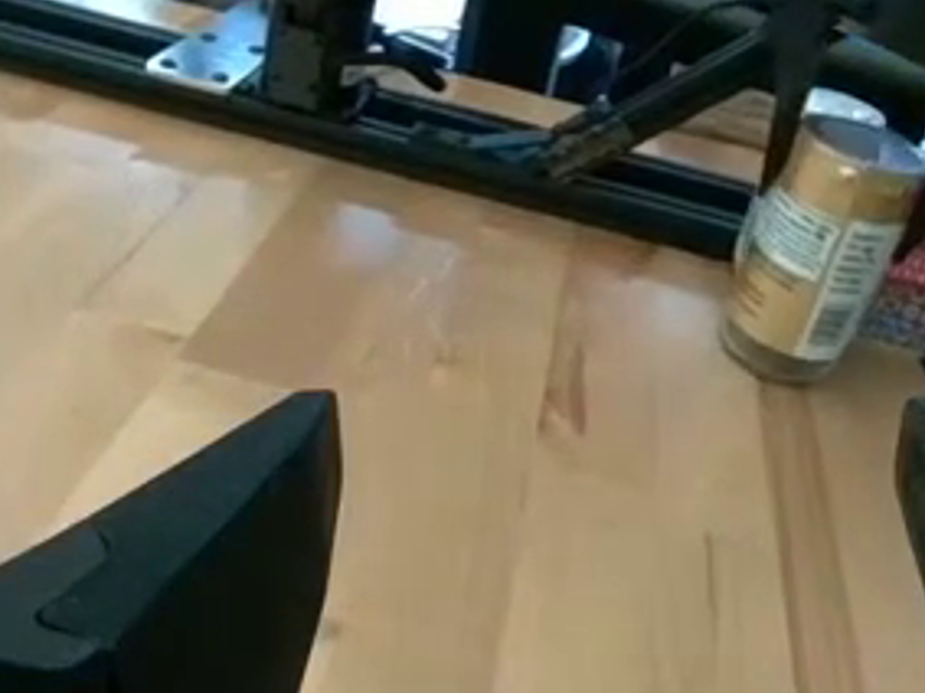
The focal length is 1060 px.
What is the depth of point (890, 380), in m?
0.512
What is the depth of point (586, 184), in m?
0.582
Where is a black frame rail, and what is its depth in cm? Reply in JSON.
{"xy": [420, 135], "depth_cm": 58.0}
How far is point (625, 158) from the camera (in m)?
0.621
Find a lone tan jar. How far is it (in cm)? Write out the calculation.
Position in the image: (831, 246)
Opposite edges: (758, 374), (868, 126)
Size in pixels = sqrt((868 - 758)^2 + (374 - 126)^2) = 271 px
True size ≈ 12.1 cm
Distance from the camera = focal length * true size / size in pixels = 1060 * 12.1 / 271 = 47.3 cm
